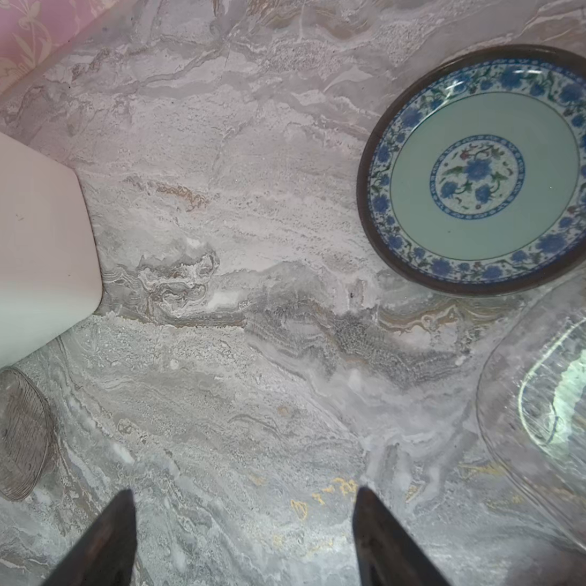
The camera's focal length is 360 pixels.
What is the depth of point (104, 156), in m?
0.431
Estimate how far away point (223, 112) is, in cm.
35.1
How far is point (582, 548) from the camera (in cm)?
21.2
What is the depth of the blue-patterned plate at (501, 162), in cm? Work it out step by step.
Actual size ≈ 14.9 cm
Edges: (435, 70), (564, 270)
Size in pixels = √((564 − 435)² + (270 − 70)²) = 238 px
Depth = focal length × actual size / size in pixels = 360 × 14.9 / 238 = 22.5 cm
